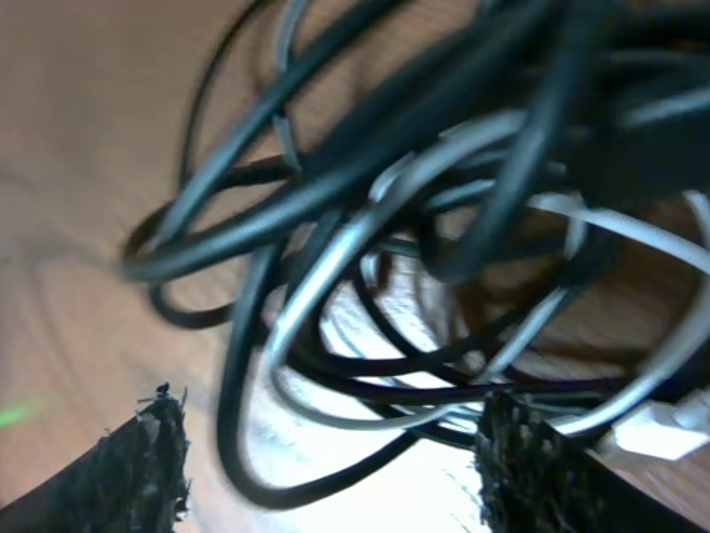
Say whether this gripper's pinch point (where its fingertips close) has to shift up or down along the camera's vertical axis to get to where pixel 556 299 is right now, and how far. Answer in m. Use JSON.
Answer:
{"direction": "up", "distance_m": 0.025}

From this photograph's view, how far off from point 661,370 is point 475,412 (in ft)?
0.157

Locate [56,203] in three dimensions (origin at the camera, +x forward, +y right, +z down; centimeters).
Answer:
(23.7, -15.5, -3.3)

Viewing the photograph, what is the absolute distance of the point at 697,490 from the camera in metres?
0.125

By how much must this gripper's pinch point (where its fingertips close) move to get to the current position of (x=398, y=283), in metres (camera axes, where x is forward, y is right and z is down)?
(0.062, 0.021, -0.029)

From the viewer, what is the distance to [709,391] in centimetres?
12.1

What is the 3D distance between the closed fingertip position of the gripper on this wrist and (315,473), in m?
0.090

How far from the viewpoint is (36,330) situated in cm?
25.0

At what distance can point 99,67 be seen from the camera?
21.8 centimetres

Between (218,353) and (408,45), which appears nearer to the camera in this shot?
(408,45)

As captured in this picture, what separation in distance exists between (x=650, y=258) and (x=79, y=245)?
0.237 meters

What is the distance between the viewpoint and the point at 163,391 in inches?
8.18

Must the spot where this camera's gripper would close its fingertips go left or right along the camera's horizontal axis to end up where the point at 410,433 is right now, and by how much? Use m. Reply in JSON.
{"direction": "right", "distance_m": 0.024}

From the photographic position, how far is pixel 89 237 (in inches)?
8.92

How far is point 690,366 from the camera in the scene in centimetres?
12.4

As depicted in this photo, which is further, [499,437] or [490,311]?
[490,311]

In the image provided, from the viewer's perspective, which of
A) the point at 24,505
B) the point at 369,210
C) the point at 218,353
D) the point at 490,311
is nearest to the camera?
the point at 24,505

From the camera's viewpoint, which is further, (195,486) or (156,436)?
(195,486)

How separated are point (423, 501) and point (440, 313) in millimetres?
61

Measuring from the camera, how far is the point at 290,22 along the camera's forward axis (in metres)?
0.170

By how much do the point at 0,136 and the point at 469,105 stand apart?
0.290 m

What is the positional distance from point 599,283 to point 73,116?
0.241m

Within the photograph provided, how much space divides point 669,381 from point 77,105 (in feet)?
0.859

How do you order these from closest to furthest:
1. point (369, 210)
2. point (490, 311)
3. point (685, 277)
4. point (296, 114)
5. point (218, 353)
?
point (369, 210)
point (685, 277)
point (490, 311)
point (296, 114)
point (218, 353)

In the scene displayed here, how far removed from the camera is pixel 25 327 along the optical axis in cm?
25.5

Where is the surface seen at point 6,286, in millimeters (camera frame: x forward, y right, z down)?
(262, -201, 12)

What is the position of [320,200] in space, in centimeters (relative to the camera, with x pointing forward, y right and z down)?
(7.7, -0.6, -1.1)
